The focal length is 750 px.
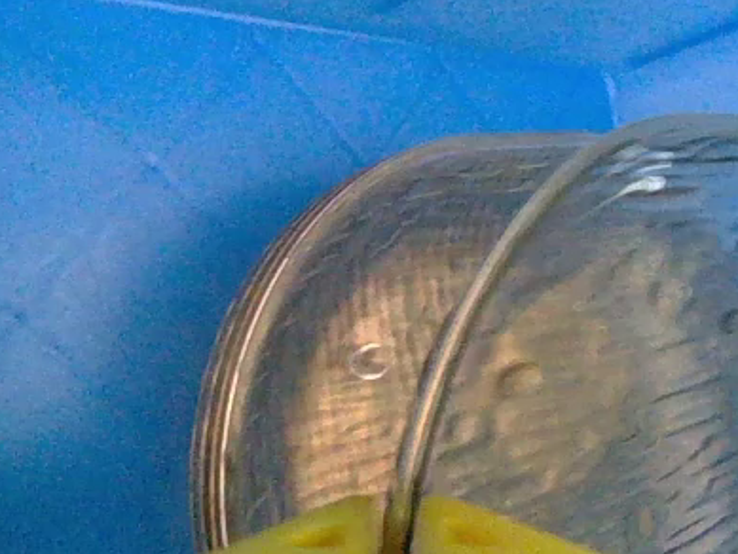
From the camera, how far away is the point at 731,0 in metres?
0.168

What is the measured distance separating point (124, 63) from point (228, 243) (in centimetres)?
3.7

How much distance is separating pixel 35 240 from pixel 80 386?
0.082 ft

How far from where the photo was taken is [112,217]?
5.06 inches

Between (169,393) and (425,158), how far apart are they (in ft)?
0.202

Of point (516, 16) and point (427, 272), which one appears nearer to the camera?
point (427, 272)

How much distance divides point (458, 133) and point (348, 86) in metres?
0.033

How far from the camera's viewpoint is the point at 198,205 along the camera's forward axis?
0.452 ft

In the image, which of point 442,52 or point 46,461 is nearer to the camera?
point 46,461

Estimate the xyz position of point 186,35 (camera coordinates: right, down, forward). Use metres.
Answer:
(-0.034, -0.045, 0.138)

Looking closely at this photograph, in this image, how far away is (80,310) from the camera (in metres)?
0.125

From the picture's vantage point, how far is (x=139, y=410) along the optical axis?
5.07 inches

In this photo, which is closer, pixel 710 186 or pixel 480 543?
pixel 480 543

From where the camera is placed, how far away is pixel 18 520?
117 millimetres

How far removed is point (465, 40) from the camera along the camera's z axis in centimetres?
17.2

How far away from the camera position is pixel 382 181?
0.427ft

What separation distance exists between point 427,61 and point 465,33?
1.1 centimetres

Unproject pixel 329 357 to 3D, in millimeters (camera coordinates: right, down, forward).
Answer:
(-7, 14, 127)

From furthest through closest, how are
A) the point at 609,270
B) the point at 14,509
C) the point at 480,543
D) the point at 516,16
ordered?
the point at 516,16 > the point at 609,270 > the point at 14,509 > the point at 480,543

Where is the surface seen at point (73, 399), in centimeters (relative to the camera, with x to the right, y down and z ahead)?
(-4.8, 2.0, 12.3)

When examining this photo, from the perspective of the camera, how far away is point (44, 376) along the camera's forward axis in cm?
12.0

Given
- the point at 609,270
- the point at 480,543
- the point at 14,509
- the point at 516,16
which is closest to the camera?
the point at 480,543

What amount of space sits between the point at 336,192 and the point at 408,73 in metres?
0.055
